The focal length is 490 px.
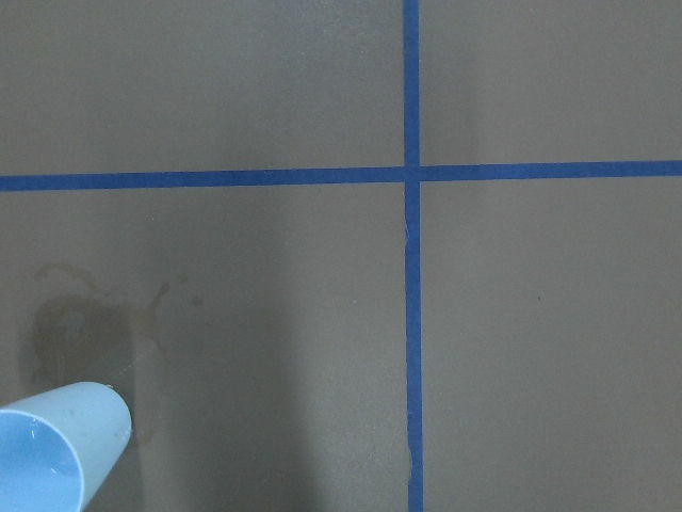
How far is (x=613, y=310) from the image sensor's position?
0.327 m

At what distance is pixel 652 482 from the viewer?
335 millimetres

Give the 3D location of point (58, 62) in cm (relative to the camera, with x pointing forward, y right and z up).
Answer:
(31.6, -18.3, 12.4)

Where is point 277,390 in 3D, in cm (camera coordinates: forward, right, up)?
(32.9, -4.3, -9.2)

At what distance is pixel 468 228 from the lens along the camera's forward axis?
0.324m

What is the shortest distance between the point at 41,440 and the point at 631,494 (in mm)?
396

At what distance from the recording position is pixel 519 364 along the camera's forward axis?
32.9 cm

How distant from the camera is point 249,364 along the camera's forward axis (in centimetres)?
32.8

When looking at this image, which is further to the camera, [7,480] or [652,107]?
[652,107]

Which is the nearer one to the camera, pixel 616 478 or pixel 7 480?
pixel 7 480

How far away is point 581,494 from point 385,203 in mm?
240

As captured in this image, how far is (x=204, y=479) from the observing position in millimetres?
333

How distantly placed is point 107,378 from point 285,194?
171mm

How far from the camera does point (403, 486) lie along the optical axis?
0.334 m

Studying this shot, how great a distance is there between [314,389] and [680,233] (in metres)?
0.264

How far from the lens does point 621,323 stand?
328mm

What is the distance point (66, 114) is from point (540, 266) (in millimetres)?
325

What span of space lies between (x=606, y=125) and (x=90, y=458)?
36.7cm

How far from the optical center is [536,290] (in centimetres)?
32.6

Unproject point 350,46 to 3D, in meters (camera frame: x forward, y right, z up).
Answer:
(0.316, 0.006, 0.134)
